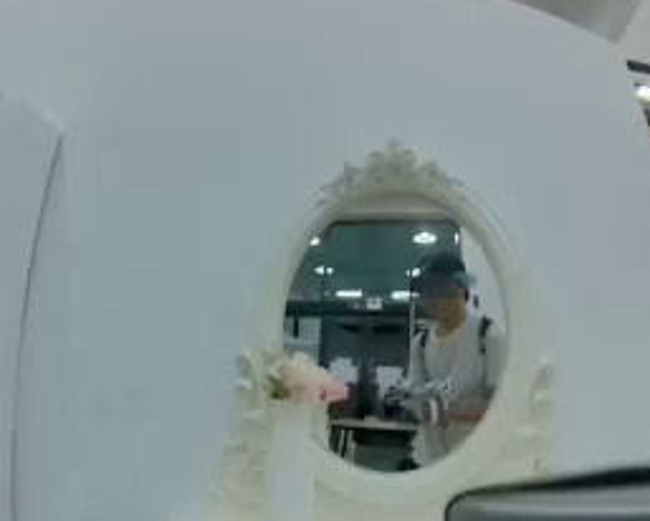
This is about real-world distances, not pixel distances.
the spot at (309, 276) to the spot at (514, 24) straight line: 87.1 centimeters
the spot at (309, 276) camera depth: 81.8 centimeters
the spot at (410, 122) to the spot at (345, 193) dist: 24.3 centimeters
